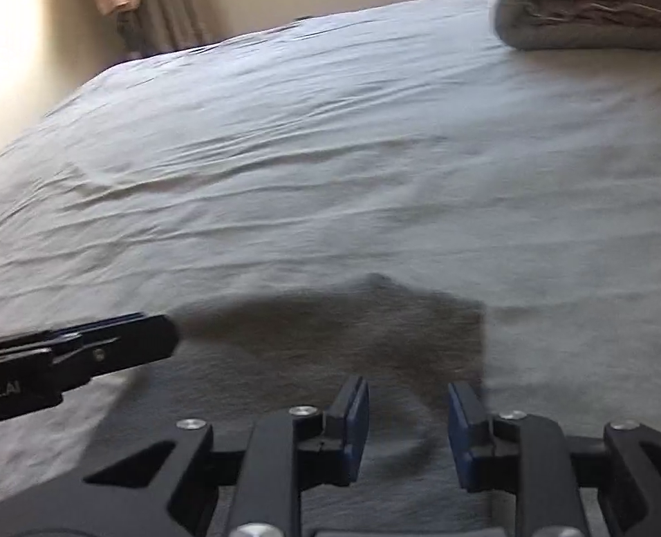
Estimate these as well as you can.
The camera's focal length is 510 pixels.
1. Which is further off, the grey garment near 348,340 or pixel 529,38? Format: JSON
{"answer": "pixel 529,38"}
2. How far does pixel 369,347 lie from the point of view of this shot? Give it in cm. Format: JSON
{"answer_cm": 21.3}
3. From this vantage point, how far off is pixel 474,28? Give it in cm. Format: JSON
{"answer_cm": 84.8}
